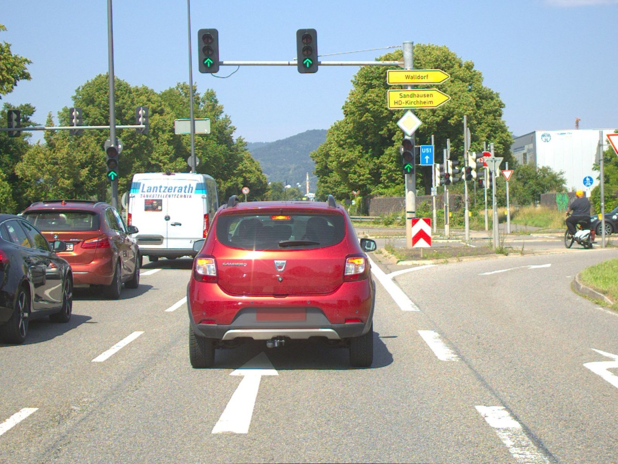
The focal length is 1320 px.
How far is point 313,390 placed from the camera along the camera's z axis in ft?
35.8

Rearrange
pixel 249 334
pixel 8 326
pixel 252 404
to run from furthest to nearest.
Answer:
pixel 8 326, pixel 249 334, pixel 252 404

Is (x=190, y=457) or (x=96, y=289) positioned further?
(x=96, y=289)

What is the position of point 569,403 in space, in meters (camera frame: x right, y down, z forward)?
(2.00, 1.30, 10.13)

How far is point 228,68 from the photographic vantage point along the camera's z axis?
138 feet

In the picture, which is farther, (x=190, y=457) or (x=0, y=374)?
(x=0, y=374)

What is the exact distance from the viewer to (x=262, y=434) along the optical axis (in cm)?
881

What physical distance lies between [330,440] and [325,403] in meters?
1.63

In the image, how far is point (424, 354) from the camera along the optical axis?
1328 cm

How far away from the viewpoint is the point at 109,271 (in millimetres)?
20791

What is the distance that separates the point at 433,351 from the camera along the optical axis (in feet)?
44.8

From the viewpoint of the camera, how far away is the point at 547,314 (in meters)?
18.2

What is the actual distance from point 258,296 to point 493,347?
3413mm

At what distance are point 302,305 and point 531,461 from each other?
442 centimetres

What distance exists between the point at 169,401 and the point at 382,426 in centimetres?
203

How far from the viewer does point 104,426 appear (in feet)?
30.6

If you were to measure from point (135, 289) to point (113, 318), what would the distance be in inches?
217

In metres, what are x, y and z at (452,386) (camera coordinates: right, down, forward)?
(1.19, 1.27, 10.99)

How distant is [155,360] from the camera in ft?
42.7

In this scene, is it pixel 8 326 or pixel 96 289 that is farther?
pixel 96 289

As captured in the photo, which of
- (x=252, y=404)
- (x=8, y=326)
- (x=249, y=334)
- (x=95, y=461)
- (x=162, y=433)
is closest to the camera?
(x=95, y=461)

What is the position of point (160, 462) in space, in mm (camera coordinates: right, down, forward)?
(-880, 1353, 7848)

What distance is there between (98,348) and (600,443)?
690 centimetres
